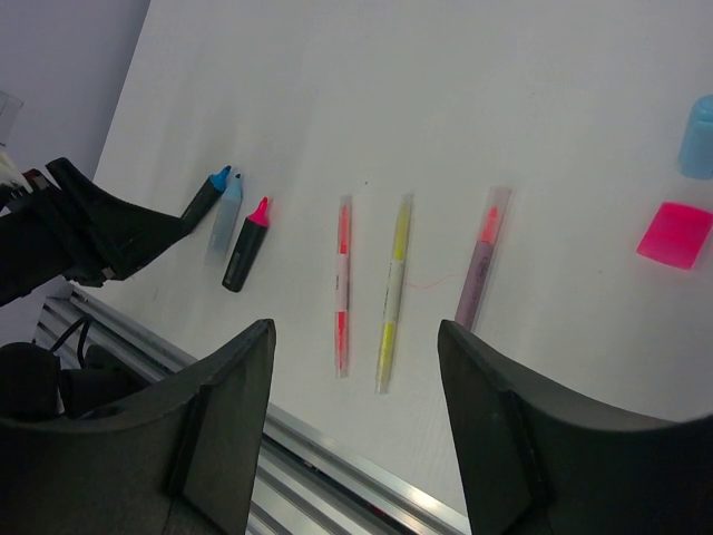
> Looking at this photo, is the point at [632, 383] or the point at [127, 295] farther from where the picture was taken?
The point at [127, 295].
> Which one is closer to the lens, the point at [432, 324] or the point at [612, 273], in this image?
The point at [612, 273].
> If I'm looking through this camera, how far away is the point at [648, 369], in cm?
23.5 cm.
> Find which of the point at [643, 388] and the point at [406, 351] lies farther from the camera.
The point at [406, 351].
> If you measured straight from the point at [632, 383] to the point at [127, 295] with a ruler, what would you get, in cm?
56.2 cm.
